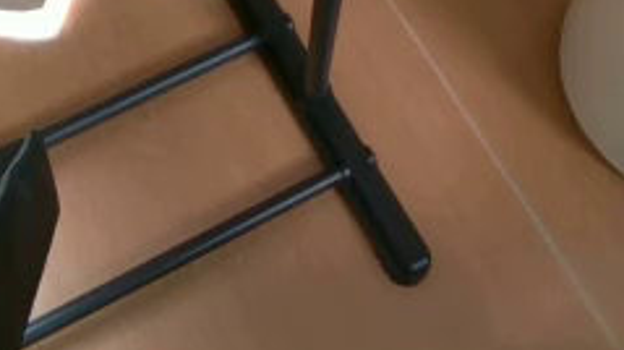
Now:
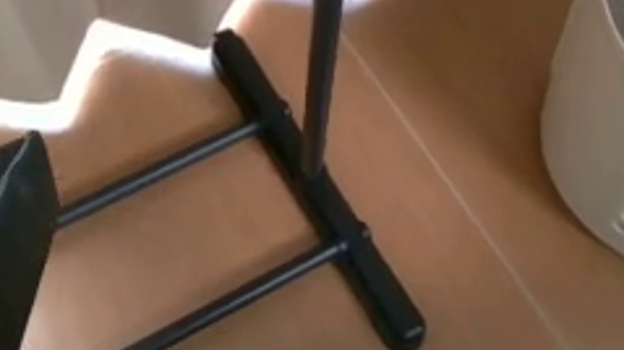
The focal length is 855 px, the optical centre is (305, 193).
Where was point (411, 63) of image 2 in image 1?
out of view
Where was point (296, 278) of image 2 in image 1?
[297, 205]
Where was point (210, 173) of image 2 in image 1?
[206, 91]
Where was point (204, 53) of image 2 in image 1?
out of view
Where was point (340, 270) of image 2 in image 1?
[343, 196]
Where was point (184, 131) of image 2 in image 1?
[179, 44]
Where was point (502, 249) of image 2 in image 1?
[514, 177]
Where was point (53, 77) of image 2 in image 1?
out of view
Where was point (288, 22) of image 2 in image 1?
out of view
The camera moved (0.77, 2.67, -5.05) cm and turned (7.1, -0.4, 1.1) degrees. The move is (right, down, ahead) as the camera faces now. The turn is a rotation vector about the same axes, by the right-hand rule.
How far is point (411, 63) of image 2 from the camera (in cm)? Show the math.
Match in image 1: out of view, so can't triangulate
Estimated depth ≈ 101.1 cm
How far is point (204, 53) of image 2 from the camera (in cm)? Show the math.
Match in image 1: out of view, so can't triangulate
Estimated depth ≈ 100.2 cm
